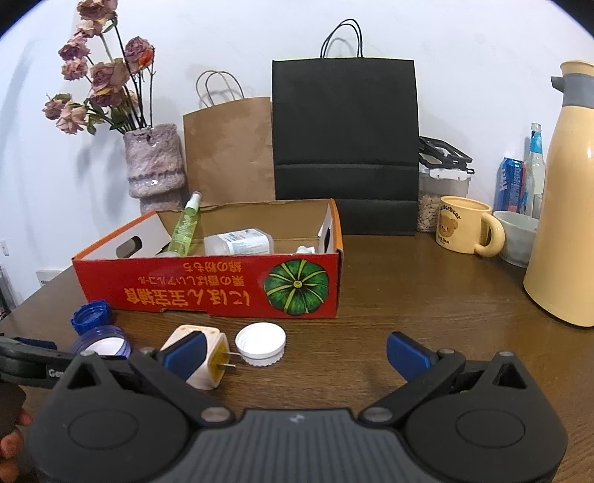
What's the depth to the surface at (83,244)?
73.3 cm
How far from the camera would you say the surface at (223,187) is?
52.8 cm
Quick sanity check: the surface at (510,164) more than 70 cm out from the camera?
no
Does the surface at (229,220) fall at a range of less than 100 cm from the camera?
yes
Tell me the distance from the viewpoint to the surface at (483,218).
35.5 cm
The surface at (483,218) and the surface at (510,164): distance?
25.6 cm
